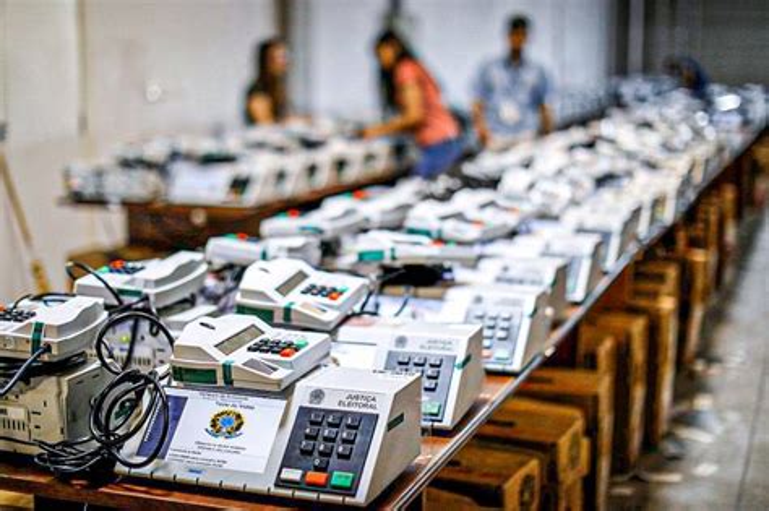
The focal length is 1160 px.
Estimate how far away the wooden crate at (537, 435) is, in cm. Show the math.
Endpoints: (476, 435), (584, 435)
True span ~ 29.5 cm
Span in pixels = 584 - 476 = 108 px
Depth = focal length * true span / span in pixels = 1160 * 29.5 / 108 = 316.9 cm
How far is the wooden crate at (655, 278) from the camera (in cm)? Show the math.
Endpoints: (635, 278), (681, 278)
True span ~ 19.7 cm
Span in pixels = 681 - 635 = 46 px
Depth = focal length * true span / span in pixels = 1160 * 19.7 / 46 = 496.8 cm
